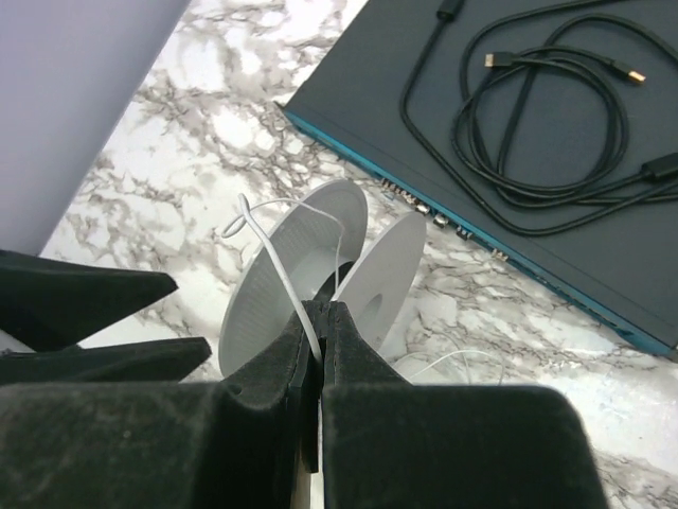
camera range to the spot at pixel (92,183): 60.5 cm
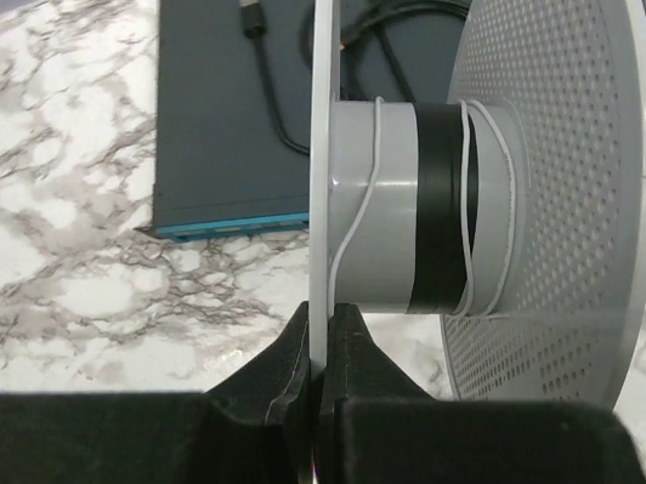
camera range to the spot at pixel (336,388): 8.1 cm
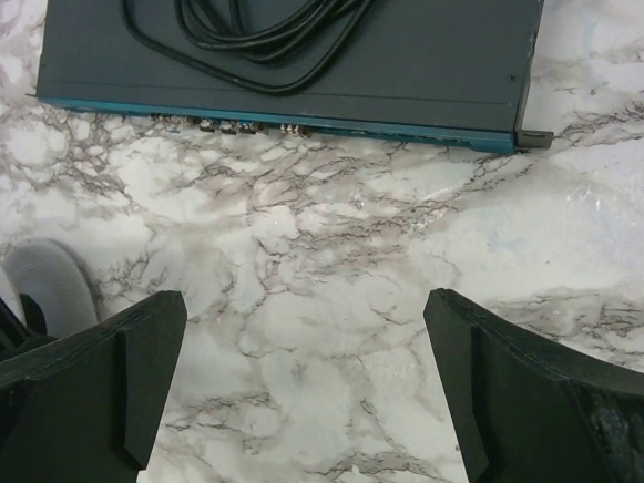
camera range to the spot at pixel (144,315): 11.8 cm
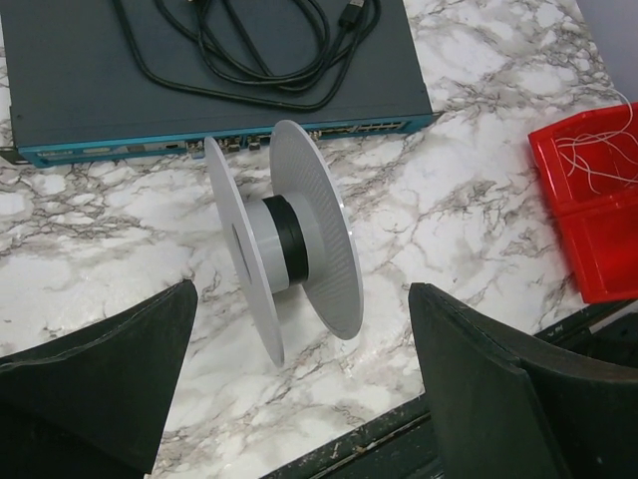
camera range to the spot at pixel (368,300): 46.3 cm
